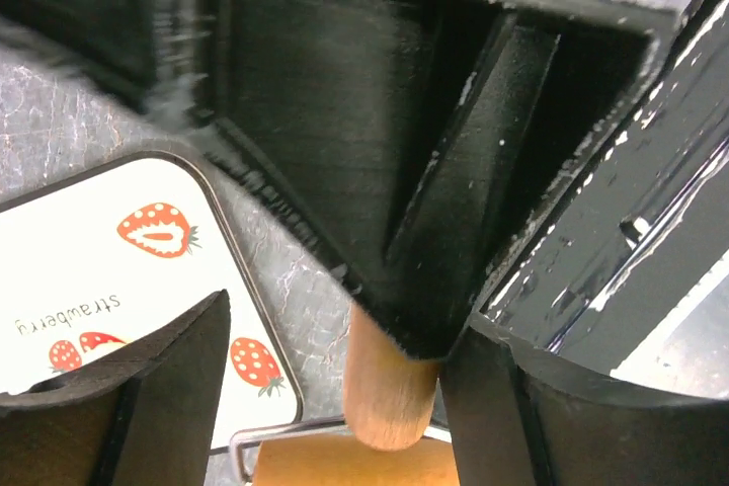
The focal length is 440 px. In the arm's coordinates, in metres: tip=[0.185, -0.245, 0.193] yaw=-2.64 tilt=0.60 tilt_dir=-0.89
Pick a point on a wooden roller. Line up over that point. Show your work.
Wooden roller: pixel (389, 382)
Spot straight below the gripper: (364, 198)
Error right in the picture ≈ 0.019 m
Error up in the picture ≈ -0.008 m
Picture right, in the arm's axes = (cos(yaw), sin(yaw)) = (cos(-2.64), sin(-2.64)) = (-0.877, -0.481)
Picture up, in the arm's axes = (-sin(yaw), cos(yaw)) = (0.481, -0.877)
Move = error right · picture right + error up · picture up = 0.019 · (-0.877, -0.481) + (-0.008) · (0.481, -0.877) = (-0.021, -0.002) m
Goal = tip + move = (0.185, -0.245) + (-0.021, -0.002) = (0.164, -0.247) m
Length of the move = √((-0.021)² + (-0.002)²) = 0.021 m
Lined up already (within 0.02 m)? 0.021 ≥ 0.02, so no
